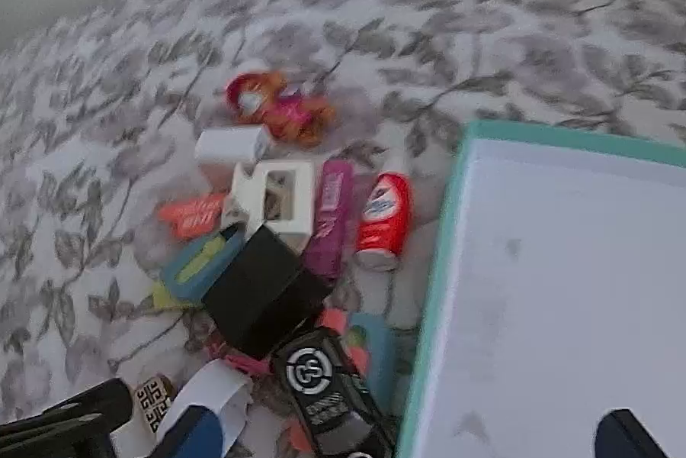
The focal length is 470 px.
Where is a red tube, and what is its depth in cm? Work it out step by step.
Pixel: (386, 219)
Edges: (364, 205), (411, 217)
Apparent size = sqrt((411 - 364)**2 + (217 - 205)**2) = 49 px
Physical size ~ 2.6 cm
Depth = focal length * physical size / apparent size = 470 * 2.6 / 49 = 24.9 cm
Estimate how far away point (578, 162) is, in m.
0.260
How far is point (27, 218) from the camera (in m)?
0.321
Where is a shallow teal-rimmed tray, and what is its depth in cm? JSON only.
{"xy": [427, 349], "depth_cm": 20.7}
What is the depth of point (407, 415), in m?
0.185
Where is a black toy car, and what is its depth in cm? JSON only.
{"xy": [336, 415], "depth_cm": 17.5}
